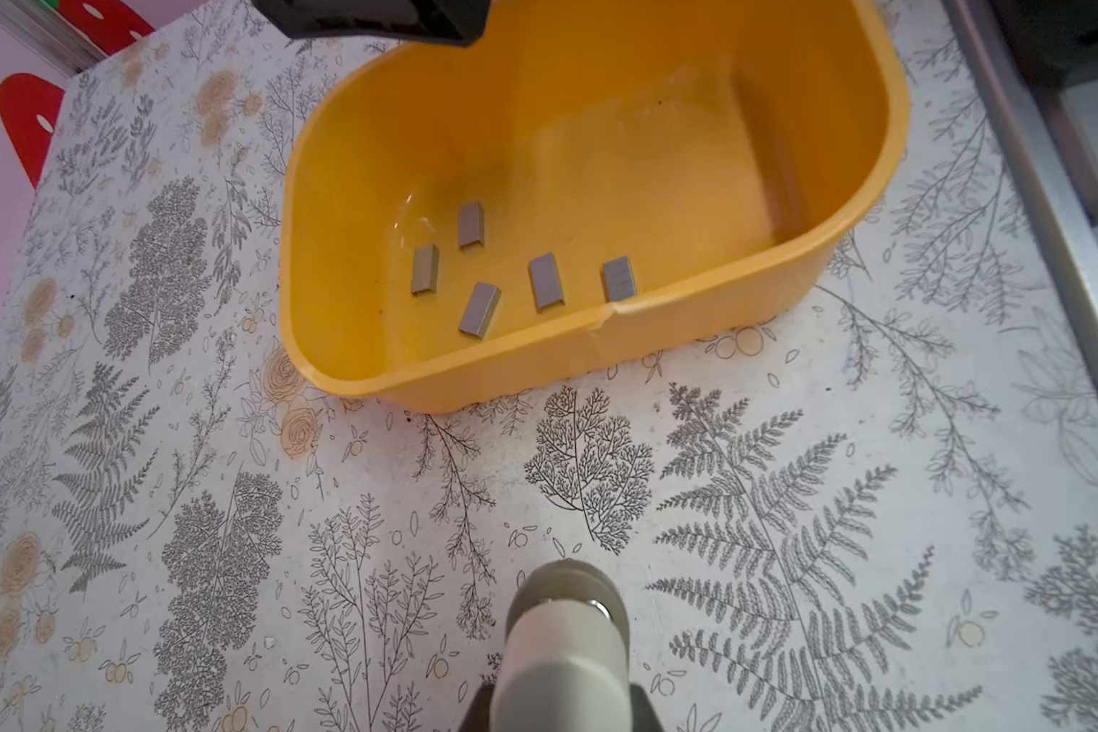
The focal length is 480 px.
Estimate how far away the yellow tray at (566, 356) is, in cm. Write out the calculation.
Actual span ~ 24.6 cm
Edges: (280, 256), (904, 76)
Span in the image = sqrt((904 - 280)**2 + (256 - 76)**2) = 649 px
Distance from the camera = focal length * actual span / span in the image = 480 * 24.6 / 649 = 18.2 cm
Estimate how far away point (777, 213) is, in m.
0.219
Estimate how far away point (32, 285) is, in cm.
42.0
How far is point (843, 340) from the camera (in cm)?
19.9
